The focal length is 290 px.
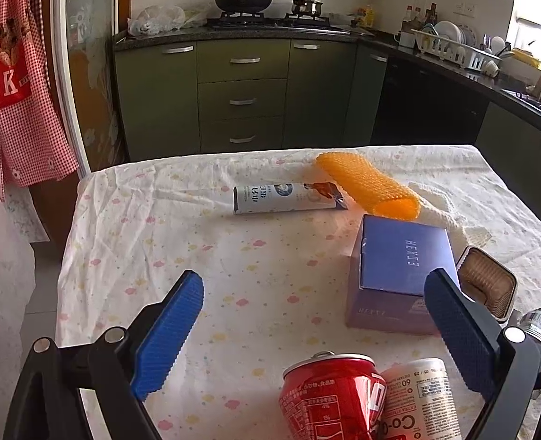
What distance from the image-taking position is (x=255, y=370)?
0.597 feet

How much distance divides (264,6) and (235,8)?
0.168m

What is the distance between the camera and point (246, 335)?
0.203 metres

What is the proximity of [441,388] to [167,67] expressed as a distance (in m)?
1.424

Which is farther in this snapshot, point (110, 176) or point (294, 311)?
point (110, 176)

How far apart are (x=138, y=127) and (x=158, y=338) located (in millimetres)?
1460

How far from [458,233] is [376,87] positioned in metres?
1.277

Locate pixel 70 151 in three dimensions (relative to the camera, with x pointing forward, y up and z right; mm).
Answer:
(671, 176, -583)

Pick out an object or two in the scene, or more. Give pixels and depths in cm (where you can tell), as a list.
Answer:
- white tube (285, 200): 29.0 cm
- dented red cola can (337, 405): 10.9 cm
- white pill bottle (422, 410): 11.8 cm
- orange mesh roll (370, 193)

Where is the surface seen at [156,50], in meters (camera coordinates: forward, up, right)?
(1.081, 0.744, -0.546)

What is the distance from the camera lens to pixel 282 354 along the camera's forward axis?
0.191 meters

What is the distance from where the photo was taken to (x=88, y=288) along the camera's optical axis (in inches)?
8.62

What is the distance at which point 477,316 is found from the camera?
0.068 metres

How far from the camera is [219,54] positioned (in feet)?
3.911

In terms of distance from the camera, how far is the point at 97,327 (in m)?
0.193

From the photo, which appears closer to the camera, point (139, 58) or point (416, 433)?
point (416, 433)

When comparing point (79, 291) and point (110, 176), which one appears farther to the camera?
point (110, 176)

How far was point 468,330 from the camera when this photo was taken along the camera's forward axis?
0.067 m
